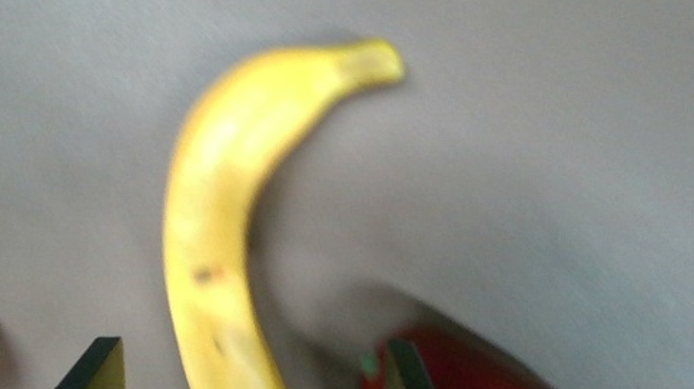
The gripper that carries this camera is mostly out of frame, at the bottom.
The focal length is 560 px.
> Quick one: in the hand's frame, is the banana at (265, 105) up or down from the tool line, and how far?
8.2 centimeters up
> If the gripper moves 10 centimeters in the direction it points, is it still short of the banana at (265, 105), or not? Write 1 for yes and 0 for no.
0
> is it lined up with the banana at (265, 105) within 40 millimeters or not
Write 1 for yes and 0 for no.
0
